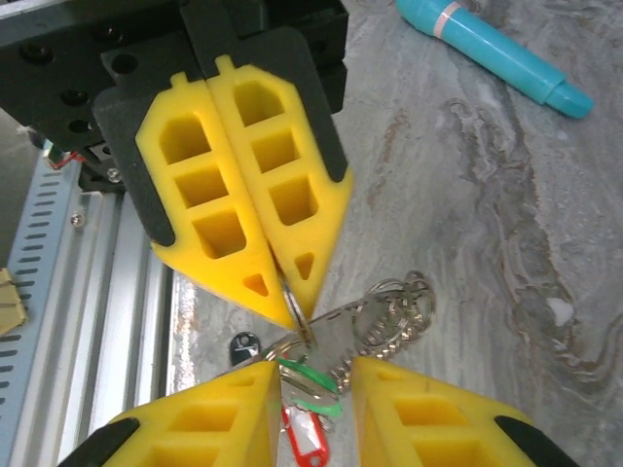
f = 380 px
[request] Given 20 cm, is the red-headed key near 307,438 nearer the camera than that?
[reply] no
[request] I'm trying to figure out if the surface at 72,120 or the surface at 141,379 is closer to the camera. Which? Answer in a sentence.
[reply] The surface at 72,120 sits closer.
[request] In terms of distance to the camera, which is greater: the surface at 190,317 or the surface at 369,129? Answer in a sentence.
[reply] The farther one is the surface at 369,129.
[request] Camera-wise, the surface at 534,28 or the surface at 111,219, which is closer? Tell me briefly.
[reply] Looks like the surface at 111,219.
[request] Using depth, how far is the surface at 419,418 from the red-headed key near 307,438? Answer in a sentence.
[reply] The distance is about 20.2 cm.
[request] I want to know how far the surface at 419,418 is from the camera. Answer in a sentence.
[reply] The camera is 7.3 cm from the surface at 419,418.
